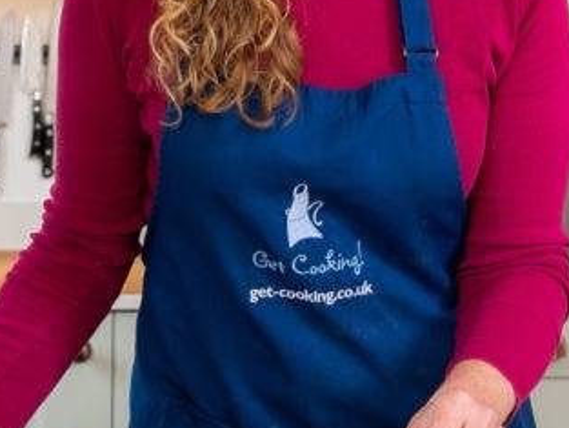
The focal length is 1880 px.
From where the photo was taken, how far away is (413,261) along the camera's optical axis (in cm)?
186

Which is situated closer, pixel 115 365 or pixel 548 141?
pixel 548 141

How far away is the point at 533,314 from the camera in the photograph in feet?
5.72

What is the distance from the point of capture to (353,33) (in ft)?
6.07

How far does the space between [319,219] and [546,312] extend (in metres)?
0.24

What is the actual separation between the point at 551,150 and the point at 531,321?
19 centimetres

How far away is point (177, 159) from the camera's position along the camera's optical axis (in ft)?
6.07

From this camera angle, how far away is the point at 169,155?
185 centimetres

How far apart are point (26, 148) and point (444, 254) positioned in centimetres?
193

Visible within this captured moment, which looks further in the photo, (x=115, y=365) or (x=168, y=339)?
(x=115, y=365)

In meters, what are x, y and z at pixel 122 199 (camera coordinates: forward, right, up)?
(1.89, -0.16, 0.01)

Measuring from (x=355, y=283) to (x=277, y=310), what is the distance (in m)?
0.08

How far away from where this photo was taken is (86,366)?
10.5ft

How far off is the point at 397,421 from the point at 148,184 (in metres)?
0.35

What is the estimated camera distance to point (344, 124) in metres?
1.81

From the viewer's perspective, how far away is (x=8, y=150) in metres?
3.67

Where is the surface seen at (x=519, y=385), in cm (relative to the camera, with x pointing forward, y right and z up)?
(168, 21, -15)

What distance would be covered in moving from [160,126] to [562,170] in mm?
397

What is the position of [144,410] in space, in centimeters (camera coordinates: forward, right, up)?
(200, -15, -21)

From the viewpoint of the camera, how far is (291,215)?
184 centimetres
